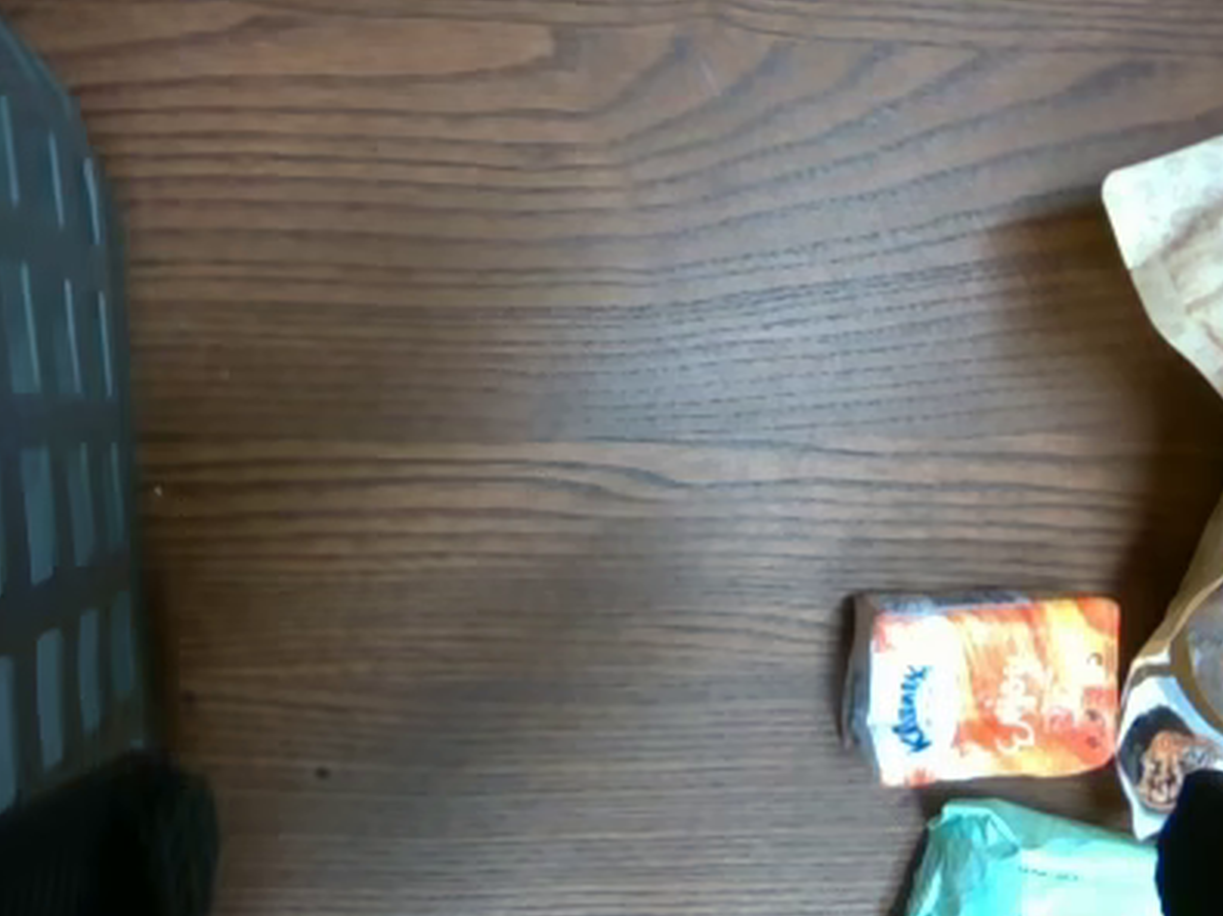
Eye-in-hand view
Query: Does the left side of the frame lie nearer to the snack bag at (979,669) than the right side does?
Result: No
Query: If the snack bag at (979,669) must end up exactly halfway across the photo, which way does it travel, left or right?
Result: Left
